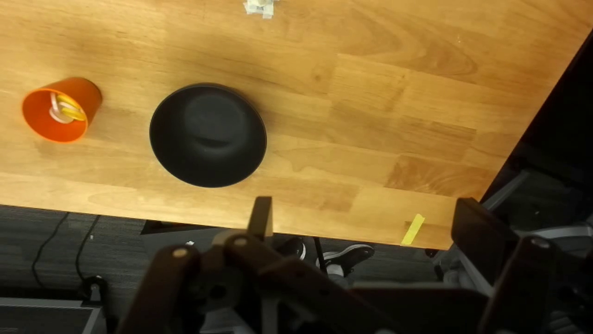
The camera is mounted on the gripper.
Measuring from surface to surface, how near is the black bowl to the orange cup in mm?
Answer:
72
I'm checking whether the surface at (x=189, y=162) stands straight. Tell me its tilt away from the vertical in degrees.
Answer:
31
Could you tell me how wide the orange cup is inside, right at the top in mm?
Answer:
72
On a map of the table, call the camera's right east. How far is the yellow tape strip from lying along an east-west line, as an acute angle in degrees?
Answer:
76
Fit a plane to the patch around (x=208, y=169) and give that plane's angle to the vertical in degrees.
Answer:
28
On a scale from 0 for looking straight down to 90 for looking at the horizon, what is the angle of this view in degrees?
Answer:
33
